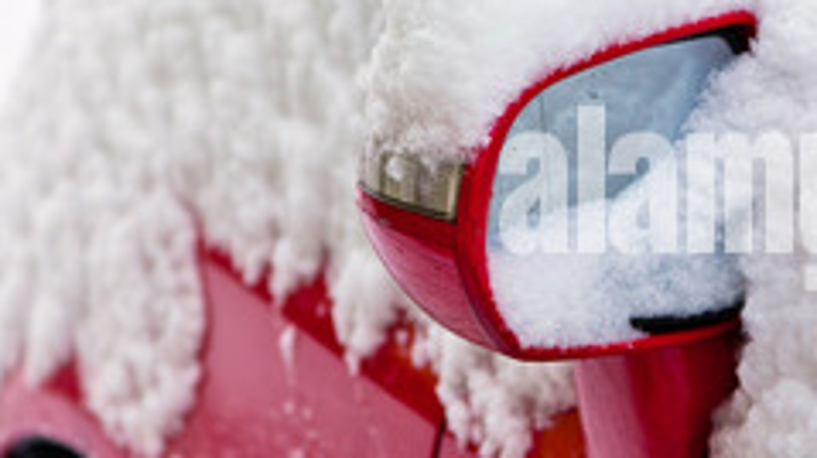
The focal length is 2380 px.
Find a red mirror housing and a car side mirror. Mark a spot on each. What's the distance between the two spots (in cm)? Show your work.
Red mirror housing: pixel (463, 299), depth ≈ 97.2 cm
Car side mirror: pixel (586, 244), depth ≈ 99.6 cm
Offset across the image ≈ 5.4 cm
Depth offset = 99.6 − 97.2 = 2.4 cm
Straight-line distance = √(offset across the image² + depth offset²) = √(5.4² + 2.4²) = 5.9 cm
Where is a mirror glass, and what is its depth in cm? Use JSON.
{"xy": [613, 203], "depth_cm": 101.6}
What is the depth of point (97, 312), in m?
1.52
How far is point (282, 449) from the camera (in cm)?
135.8
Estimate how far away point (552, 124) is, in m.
0.99
